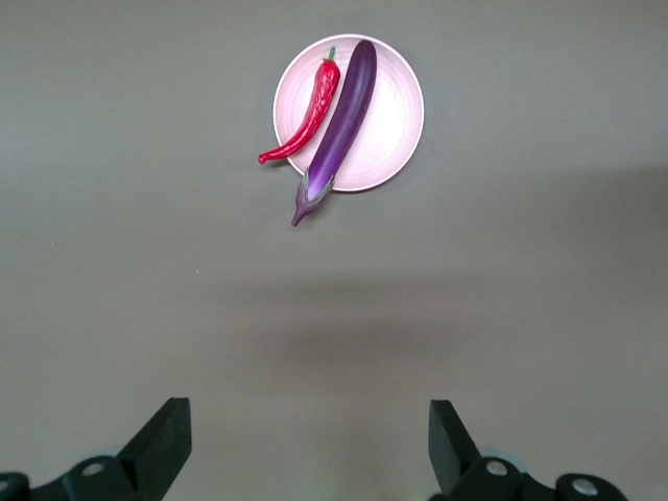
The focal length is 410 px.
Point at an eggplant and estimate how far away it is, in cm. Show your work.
Position in the image: (349, 115)
Edge pixels: (306, 214), (373, 47)
Apparent size = √((373 - 306)² + (214 - 47)²) = 180 px
Real size ≈ 22.6 cm
Distance = focal length × real size / apparent size = 410 × 22.6 / 180 = 51.5 cm
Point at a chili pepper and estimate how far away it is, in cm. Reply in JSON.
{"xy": [328, 75], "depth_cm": 51.7}
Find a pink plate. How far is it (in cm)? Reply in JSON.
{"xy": [386, 143], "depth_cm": 54.8}
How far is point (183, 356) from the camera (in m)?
0.62
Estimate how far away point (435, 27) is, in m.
0.53
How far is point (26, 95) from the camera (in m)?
0.57
